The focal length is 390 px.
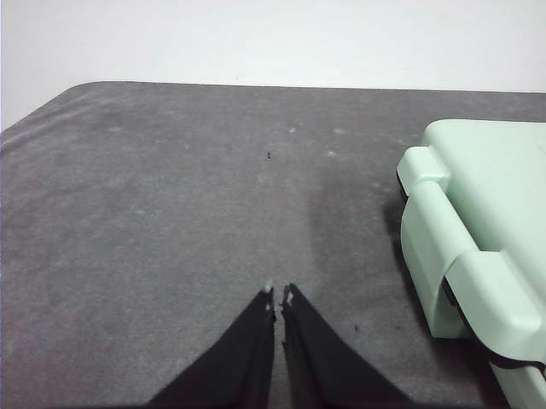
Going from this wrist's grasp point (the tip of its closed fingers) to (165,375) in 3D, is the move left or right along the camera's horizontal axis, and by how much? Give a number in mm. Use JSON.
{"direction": "left", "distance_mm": 66}

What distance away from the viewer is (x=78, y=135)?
490 millimetres

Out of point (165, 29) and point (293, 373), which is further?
point (165, 29)

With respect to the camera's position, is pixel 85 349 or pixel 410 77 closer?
pixel 85 349

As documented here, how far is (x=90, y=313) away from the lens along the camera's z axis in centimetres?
25.8

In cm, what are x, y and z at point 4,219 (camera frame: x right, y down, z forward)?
(-24.1, 1.3, 34.1)

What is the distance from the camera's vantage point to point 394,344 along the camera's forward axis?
24.4 cm

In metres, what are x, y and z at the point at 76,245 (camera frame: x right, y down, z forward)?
(-0.164, 0.033, 0.314)

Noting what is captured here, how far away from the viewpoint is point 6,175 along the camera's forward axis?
40.3 cm

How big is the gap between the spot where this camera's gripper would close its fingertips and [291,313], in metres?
0.02

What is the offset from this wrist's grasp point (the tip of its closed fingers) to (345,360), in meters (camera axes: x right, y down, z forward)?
(0.012, 0.002, -0.045)

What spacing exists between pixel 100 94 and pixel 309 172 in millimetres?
412

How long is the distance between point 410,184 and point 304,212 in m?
0.11

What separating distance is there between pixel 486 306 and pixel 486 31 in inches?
24.10

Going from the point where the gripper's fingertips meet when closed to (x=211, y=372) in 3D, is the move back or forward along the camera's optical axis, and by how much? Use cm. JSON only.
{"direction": "back", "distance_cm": 4.8}

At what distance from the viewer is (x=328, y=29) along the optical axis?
2.066 feet

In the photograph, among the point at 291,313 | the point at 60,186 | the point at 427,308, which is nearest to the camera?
the point at 291,313

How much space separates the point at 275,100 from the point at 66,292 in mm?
440

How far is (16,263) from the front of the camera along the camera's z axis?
295 millimetres

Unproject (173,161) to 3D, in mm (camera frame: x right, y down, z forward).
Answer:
(-120, -49, 438)

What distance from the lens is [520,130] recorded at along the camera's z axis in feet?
1.02

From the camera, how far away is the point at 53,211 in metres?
0.35

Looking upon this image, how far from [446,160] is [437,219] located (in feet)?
0.20

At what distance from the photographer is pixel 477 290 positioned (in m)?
0.19

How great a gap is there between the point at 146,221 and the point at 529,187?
291mm

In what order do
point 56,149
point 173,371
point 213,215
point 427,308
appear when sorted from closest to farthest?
1. point 173,371
2. point 427,308
3. point 213,215
4. point 56,149
